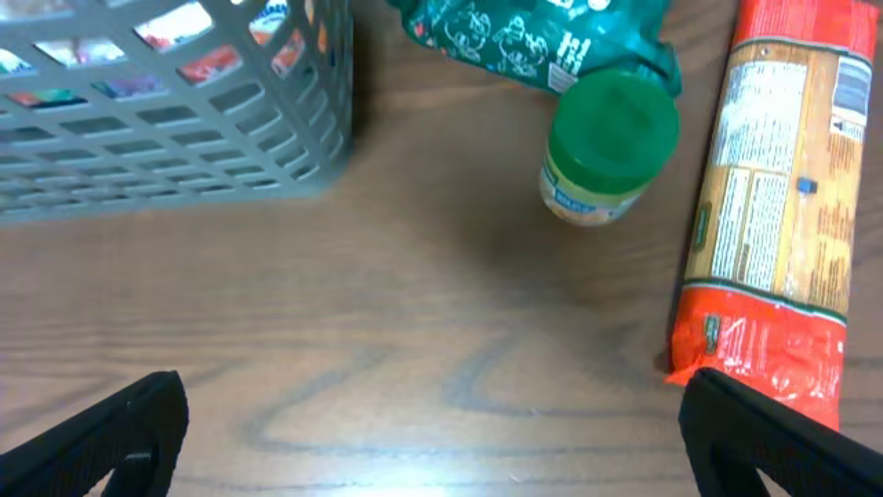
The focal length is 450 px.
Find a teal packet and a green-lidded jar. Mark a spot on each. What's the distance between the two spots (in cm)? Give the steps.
Teal packet: pixel (541, 42), depth ≈ 28.5 cm
Green-lidded jar: pixel (617, 123), depth ≈ 23.8 cm
Gap across the image ≈ 7.1 cm
Depth gap = 28.5 - 23.8 = 4.7 cm
Straight-line distance = √(gap across the image² + depth gap²) = √(7.1² + 4.7²) = 8.5 cm
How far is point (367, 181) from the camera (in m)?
0.337
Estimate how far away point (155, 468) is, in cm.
8.5
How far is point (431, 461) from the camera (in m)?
0.276
